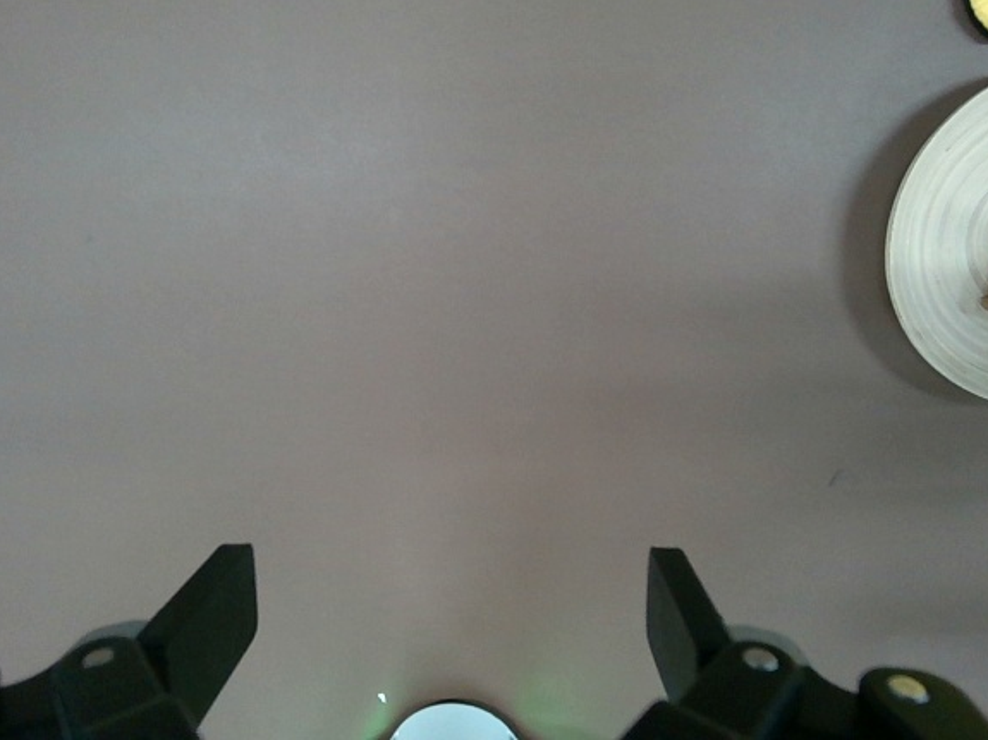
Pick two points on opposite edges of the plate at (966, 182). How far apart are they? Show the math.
Real span ≈ 24.4 cm
Opposite edges: (962, 105), (962, 387)
Apparent span = 387 − 105 = 282 px
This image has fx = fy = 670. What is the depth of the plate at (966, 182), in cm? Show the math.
Depth = focal length × real span / apparent span = 670 × 24.4 / 282 = 58.0 cm
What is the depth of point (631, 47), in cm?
58.4
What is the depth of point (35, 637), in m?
0.711
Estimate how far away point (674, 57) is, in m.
0.584
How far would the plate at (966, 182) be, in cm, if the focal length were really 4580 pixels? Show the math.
Depth = focal length × real span / apparent span = 4580 × 24.4 / 282 = 396.3 cm
